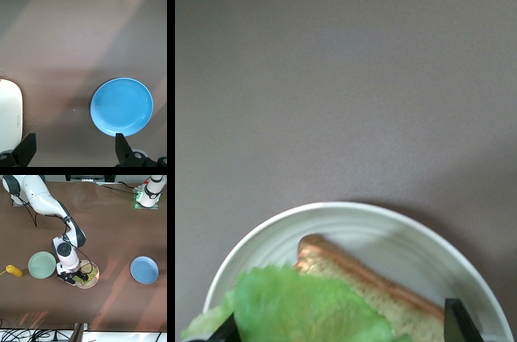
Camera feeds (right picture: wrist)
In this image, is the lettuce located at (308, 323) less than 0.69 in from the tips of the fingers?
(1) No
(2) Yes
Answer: 1
